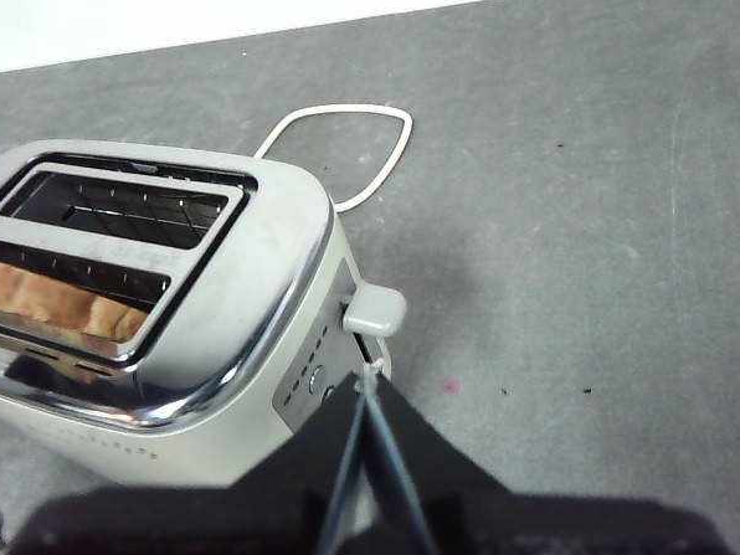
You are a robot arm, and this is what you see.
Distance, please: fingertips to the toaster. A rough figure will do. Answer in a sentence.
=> From the fingertips, the distance to the toaster comes to 14 cm.
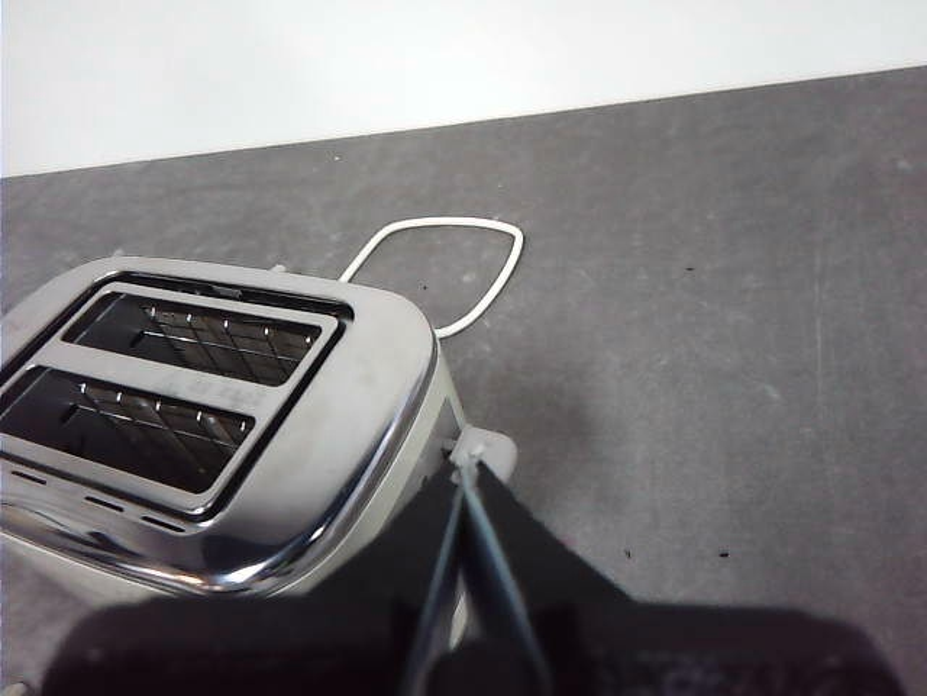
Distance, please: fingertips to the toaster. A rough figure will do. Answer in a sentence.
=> From the fingertips, the distance to the toaster comes to 19 cm.
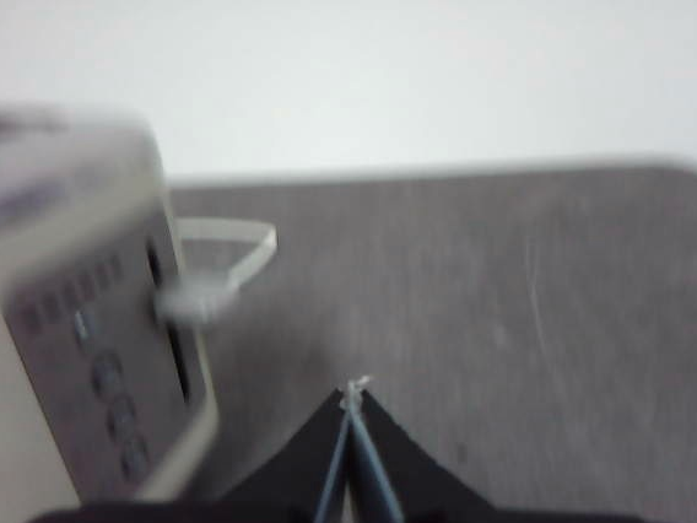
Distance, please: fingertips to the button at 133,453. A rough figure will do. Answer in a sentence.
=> From the fingertips, the distance to the button at 133,453 comes to 13 cm.
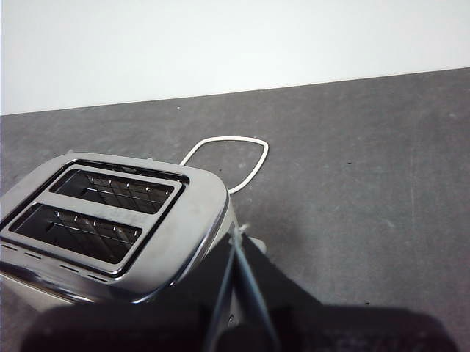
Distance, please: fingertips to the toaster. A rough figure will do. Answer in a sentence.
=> From the fingertips, the distance to the toaster comes to 23 cm.
